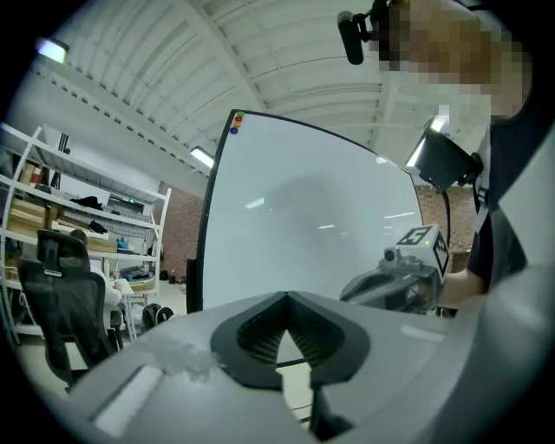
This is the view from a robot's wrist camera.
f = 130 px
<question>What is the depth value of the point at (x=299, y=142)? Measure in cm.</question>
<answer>43.7 centimeters</answer>
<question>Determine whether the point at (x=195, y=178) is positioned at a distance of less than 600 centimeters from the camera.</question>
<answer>yes</answer>
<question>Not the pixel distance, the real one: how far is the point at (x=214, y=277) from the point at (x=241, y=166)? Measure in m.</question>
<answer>0.315 meters</answer>
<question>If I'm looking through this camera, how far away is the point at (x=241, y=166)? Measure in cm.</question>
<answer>36.1 centimeters</answer>
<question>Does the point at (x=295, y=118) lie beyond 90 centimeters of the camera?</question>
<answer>yes</answer>
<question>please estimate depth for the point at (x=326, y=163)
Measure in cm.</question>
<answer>44.8 centimeters</answer>
